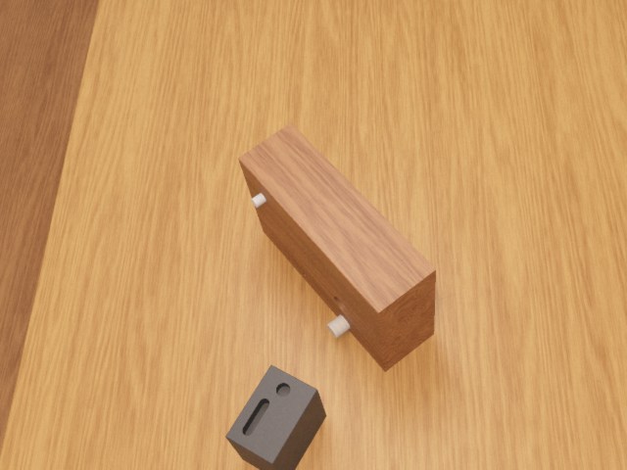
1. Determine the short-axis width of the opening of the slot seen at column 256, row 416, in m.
0.008
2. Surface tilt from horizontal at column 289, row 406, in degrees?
0
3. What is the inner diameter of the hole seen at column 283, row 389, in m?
0.011
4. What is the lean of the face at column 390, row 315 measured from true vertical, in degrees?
0
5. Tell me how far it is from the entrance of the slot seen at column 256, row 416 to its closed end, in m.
0.011
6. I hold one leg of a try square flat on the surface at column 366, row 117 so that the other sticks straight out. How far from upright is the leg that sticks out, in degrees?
0
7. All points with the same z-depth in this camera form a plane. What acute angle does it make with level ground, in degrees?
31
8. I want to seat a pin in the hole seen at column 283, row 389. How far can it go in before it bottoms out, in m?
0.008
